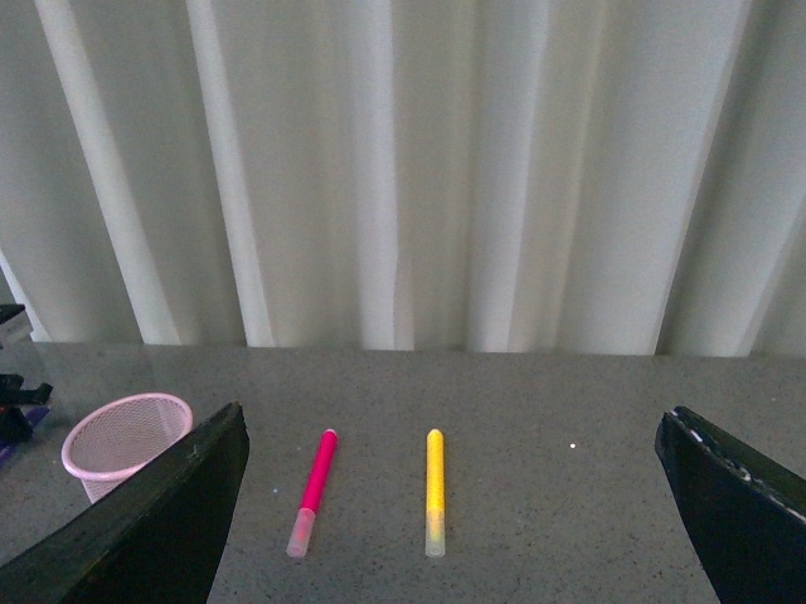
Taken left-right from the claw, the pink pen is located 8.8 cm left.
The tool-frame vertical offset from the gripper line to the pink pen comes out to 28.9 cm down.
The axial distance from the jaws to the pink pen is 21.7 cm.
